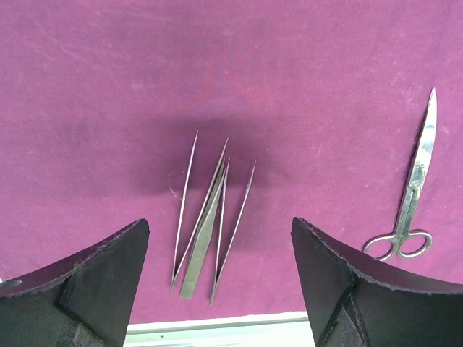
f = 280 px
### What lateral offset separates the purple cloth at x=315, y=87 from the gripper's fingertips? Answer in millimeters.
right: 51 millimeters

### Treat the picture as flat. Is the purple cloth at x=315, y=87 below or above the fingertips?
above

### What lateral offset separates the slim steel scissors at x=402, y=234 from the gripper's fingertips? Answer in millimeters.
right: 133 millimeters

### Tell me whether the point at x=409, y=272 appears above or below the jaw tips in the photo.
below

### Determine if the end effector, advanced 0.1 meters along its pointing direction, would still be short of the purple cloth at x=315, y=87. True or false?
false

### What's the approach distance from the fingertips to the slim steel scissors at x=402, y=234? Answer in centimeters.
about 2.5 centimeters

